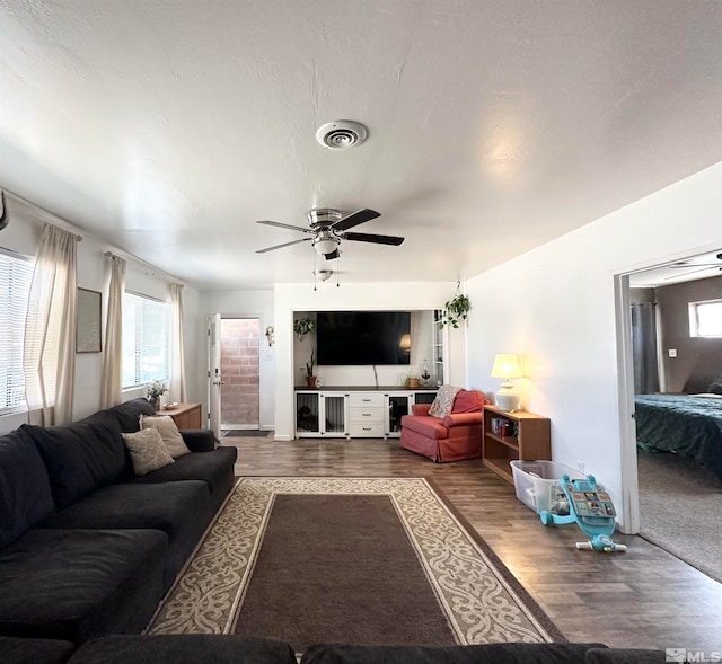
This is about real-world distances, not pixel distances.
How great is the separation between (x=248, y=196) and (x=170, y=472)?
7.39 feet

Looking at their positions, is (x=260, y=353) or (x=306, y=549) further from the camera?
(x=260, y=353)

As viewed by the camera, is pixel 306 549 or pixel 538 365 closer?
pixel 306 549

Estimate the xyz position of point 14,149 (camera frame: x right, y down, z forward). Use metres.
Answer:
(-1.81, -0.95, 1.85)

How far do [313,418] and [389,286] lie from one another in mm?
2565

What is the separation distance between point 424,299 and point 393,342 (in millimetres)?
985

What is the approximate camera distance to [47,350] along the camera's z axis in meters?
2.82

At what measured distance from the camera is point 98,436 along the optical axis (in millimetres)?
2752

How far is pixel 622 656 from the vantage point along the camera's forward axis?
2.76ft

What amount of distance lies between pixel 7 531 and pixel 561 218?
4.11 m

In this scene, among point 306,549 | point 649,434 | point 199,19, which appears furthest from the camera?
point 649,434

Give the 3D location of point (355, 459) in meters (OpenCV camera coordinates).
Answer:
(-0.07, 1.68, 4.70)

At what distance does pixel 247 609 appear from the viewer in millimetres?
1961

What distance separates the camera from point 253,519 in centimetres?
299

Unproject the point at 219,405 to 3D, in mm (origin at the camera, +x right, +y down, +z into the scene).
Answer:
(-2352, 1218, 5914)

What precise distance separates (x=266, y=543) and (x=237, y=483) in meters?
1.34

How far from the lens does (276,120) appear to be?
1.61 m

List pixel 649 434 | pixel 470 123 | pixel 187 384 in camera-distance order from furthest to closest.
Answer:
pixel 187 384
pixel 649 434
pixel 470 123

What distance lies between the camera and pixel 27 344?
266cm

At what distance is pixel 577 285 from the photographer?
126 inches

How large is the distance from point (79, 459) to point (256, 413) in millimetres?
4325

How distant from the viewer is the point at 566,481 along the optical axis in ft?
9.34

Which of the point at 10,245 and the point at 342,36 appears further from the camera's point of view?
the point at 10,245
